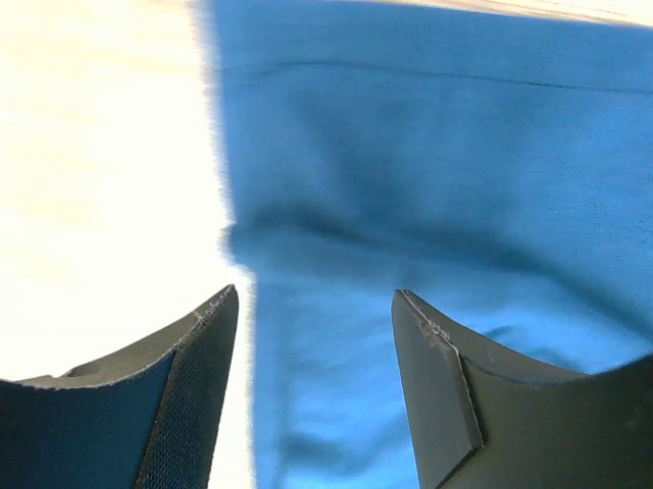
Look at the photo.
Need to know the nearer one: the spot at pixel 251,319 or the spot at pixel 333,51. The spot at pixel 333,51, by the look of it.
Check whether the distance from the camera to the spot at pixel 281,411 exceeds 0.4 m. No.
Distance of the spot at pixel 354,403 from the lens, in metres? Estimated at 0.216 m.
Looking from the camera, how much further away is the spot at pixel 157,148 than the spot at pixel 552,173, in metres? About 0.037 m.
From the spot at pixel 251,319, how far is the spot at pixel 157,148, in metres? Around 0.099 m, point to point.
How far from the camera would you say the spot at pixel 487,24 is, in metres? 0.148 m.
